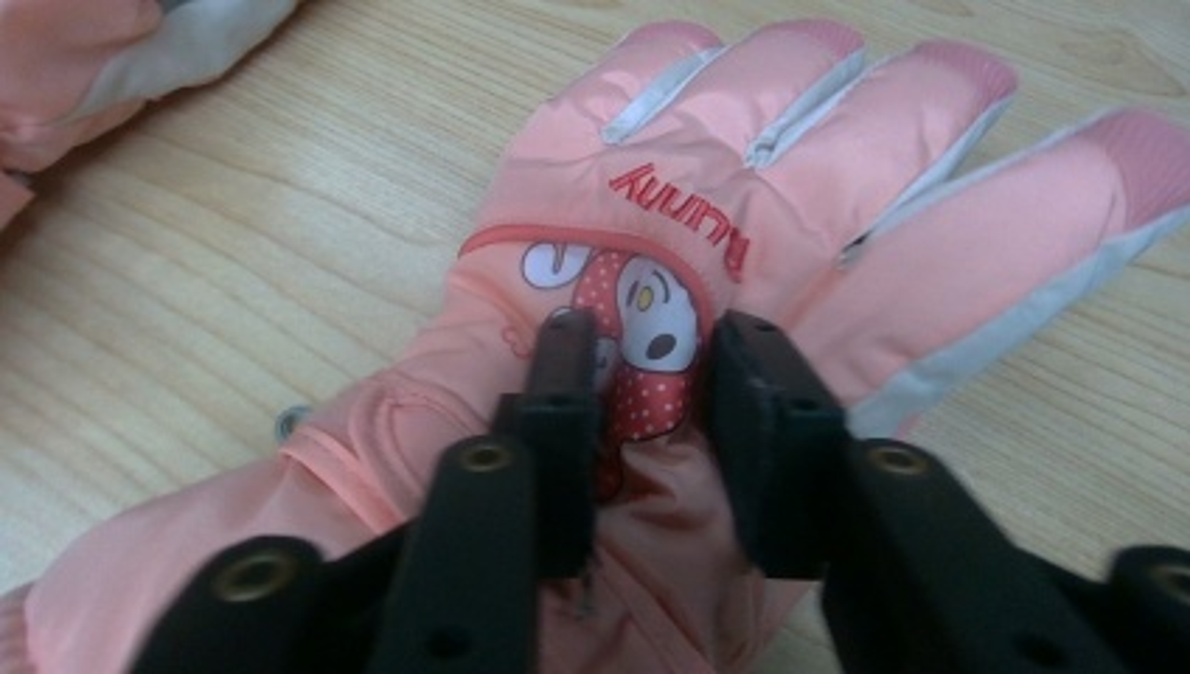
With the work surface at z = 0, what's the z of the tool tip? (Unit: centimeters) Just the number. 2.3
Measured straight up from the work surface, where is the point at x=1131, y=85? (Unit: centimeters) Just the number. 0.0
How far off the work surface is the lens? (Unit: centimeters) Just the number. 12.8
